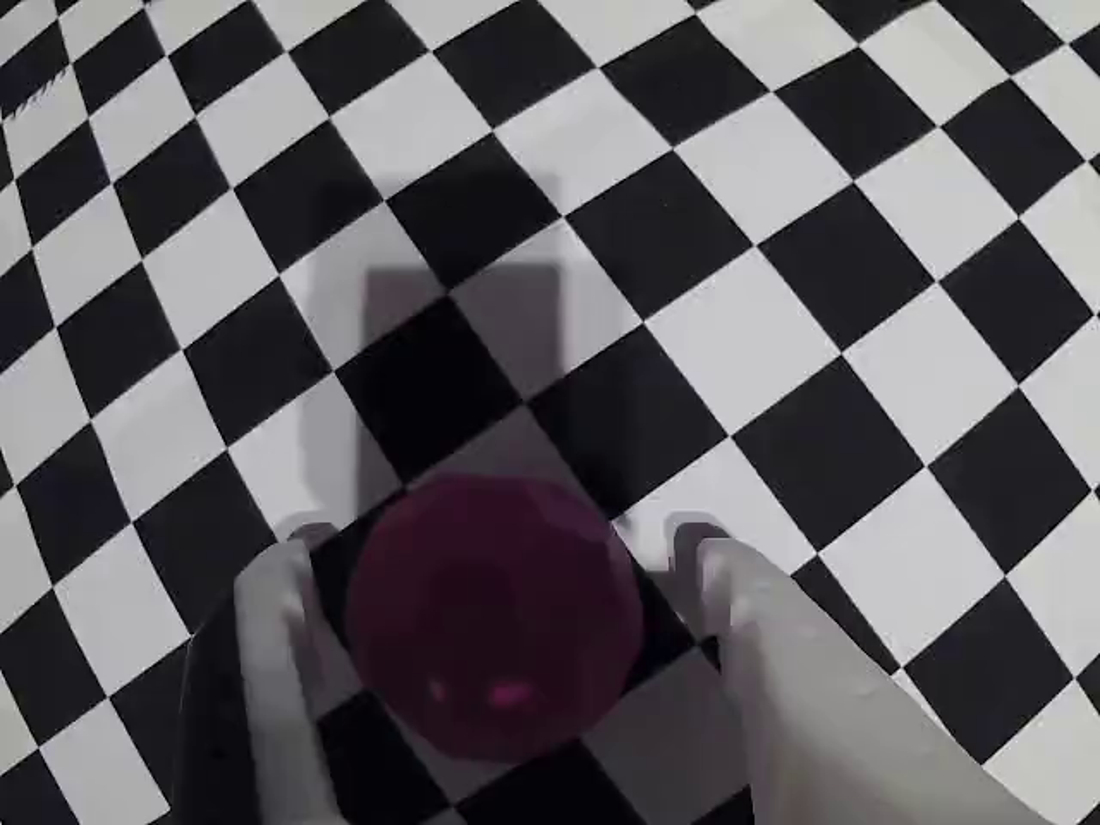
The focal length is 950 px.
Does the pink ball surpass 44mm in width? No
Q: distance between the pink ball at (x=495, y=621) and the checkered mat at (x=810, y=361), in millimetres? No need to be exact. 62
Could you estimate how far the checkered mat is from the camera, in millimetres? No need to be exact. 132
